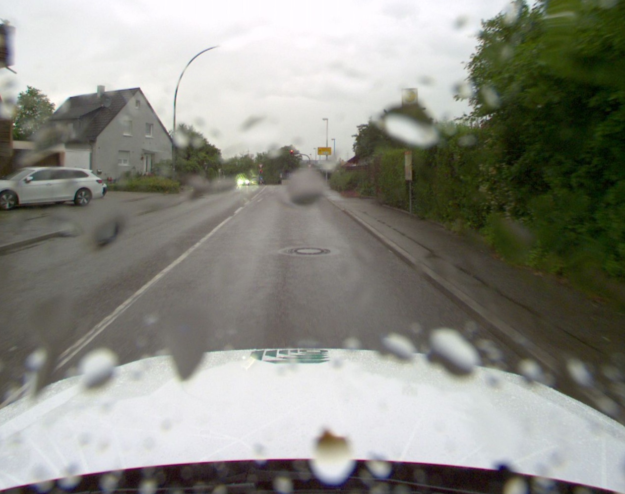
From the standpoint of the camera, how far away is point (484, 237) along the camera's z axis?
8901mm

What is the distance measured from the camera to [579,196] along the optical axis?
5.90 metres

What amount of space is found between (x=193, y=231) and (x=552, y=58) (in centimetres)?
920

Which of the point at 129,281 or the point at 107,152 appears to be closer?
the point at 129,281

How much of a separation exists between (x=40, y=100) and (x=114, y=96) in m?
25.0

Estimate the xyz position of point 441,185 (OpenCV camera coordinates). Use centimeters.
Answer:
(289, -145, 1112)

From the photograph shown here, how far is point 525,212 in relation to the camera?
25.8 ft

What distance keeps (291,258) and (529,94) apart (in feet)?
14.7

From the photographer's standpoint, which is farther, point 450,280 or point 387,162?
point 387,162

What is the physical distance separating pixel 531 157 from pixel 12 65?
13879mm

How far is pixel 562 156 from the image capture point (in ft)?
19.8

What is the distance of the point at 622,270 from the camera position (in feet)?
17.4

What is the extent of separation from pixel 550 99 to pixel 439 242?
14.3 ft

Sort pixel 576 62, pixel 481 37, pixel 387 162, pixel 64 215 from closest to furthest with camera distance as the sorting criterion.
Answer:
pixel 576 62 < pixel 481 37 < pixel 64 215 < pixel 387 162

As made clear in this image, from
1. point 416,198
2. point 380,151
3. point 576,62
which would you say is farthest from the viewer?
point 380,151

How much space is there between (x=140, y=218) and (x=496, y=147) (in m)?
11.6

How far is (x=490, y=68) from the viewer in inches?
212

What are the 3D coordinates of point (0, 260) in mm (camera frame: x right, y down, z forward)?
(-5607, 218, 8389)

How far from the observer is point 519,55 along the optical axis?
540 centimetres

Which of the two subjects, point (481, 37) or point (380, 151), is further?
point (380, 151)

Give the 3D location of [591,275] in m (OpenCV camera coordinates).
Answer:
(3.11, 0.26, 5.78)

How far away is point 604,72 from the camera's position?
469 centimetres

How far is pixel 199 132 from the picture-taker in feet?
251
